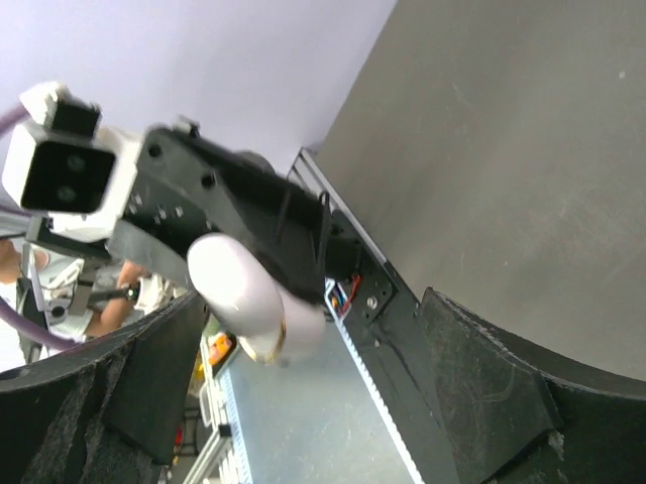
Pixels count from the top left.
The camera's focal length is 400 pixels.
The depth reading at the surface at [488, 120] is 43.4 cm.
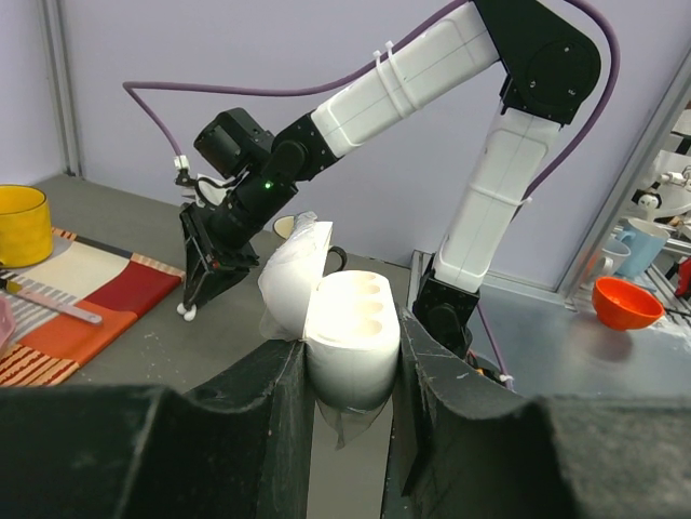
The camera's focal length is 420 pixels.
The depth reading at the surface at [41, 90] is 76.4 cm.
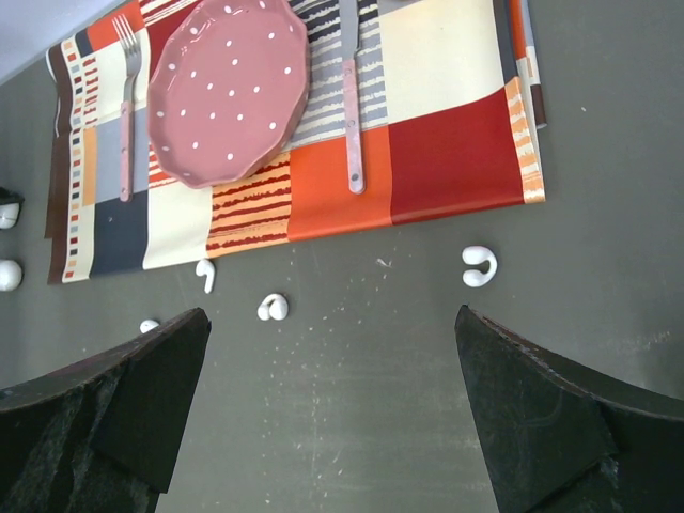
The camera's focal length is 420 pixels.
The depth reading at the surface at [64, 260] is 50.4 cm.
